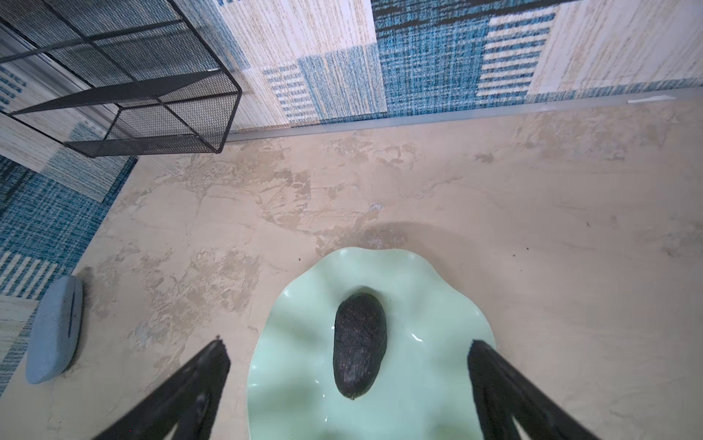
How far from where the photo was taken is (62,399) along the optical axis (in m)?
0.37

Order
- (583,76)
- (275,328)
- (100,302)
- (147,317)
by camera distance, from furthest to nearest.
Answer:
(100,302) > (147,317) > (583,76) > (275,328)

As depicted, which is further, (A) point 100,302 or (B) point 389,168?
(A) point 100,302

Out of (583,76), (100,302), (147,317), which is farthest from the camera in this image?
(100,302)

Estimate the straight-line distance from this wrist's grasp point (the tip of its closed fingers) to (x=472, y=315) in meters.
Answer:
0.17

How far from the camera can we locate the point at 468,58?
346 millimetres

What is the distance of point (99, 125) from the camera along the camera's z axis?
1.884 feet

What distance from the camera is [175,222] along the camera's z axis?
1.514 ft

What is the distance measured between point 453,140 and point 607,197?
0.18 metres

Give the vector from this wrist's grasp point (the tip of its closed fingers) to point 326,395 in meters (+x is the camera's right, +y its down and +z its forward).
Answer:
(-0.022, 0.131, 0.174)

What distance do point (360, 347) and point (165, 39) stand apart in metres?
0.51

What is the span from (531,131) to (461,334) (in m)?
0.28

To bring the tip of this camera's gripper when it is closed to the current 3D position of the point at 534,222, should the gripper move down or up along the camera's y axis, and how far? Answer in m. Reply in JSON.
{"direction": "up", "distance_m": 0.044}

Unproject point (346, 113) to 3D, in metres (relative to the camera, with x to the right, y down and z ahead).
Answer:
(-0.001, -0.180, 0.460)

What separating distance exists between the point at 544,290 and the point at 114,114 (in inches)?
32.08

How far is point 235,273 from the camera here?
374 millimetres

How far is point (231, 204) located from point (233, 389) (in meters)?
0.26

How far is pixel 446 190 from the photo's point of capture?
33.5 cm

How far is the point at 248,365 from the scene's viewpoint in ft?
1.02

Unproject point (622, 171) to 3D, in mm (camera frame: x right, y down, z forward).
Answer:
(318, -49, 285)

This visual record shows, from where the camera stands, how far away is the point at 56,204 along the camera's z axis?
20.18 inches

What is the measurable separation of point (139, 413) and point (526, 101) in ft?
1.66

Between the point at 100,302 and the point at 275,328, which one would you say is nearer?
the point at 275,328

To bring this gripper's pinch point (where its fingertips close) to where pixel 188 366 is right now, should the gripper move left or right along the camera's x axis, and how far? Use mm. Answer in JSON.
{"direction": "left", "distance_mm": 49}

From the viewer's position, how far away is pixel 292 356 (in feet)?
0.88

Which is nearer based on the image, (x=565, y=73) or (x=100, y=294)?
(x=565, y=73)

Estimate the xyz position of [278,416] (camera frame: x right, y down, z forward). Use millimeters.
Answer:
(-67, 181, 239)
